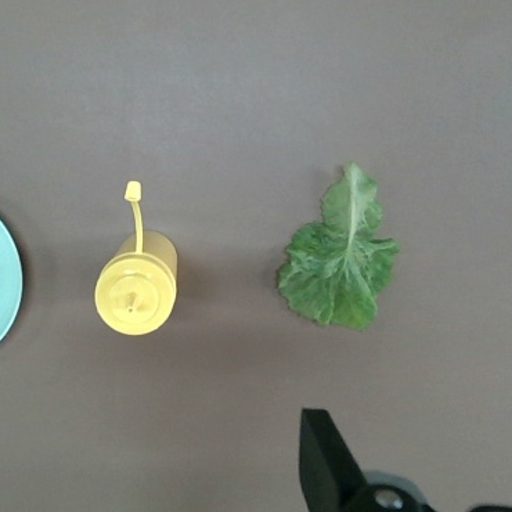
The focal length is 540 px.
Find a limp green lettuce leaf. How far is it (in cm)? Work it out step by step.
Position in the image: (332, 277)
Endpoints: (312, 318), (377, 189)
Apparent size = √((377 - 312)² + (318 - 189)²) = 144 px
Physical size ≈ 15.3 cm
Distance from the camera = focal length × physical size / apparent size = 540 × 15.3 / 144 = 57.4 cm
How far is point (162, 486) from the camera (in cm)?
60.3
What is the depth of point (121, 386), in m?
0.59
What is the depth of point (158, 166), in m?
0.56
